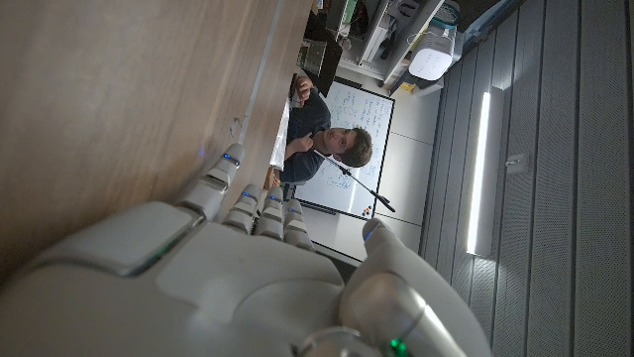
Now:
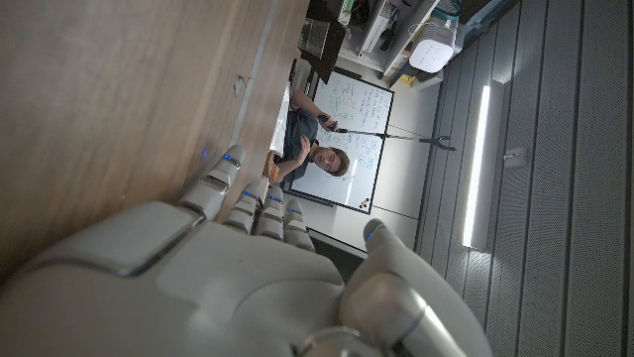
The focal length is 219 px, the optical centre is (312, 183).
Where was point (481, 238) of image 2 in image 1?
[486, 244]
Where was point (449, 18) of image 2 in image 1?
[447, 27]
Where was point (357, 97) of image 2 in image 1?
[358, 106]
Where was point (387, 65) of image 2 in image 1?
[387, 74]
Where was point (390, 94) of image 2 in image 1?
[391, 102]
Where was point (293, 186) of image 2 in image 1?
[296, 195]
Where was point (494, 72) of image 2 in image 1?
[494, 79]
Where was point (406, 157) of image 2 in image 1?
[408, 164]
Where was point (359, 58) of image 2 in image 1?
[359, 67]
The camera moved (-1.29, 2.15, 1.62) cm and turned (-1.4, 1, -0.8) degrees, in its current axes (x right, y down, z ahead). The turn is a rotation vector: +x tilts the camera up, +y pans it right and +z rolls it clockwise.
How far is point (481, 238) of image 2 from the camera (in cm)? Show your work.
Match in image 1: (486, 244)
Lens distortion: small
With the camera's turn undone = (486, 244) rotated by (1.4, -1, 0.8) degrees = (478, 240)
Parallax in x = 478 − 481 = -3 px, too small to triangulate
Estimated depth ≈ 156.2 cm
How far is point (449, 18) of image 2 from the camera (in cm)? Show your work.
Match in image 1: (447, 27)
Lens distortion: small, but non-square pixels can throw off triangulation
Estimated depth ≈ 175.9 cm
